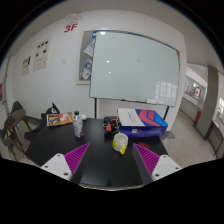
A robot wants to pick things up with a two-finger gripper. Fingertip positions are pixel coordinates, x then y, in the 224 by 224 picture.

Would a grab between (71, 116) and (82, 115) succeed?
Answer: Yes

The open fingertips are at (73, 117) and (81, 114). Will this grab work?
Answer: Yes

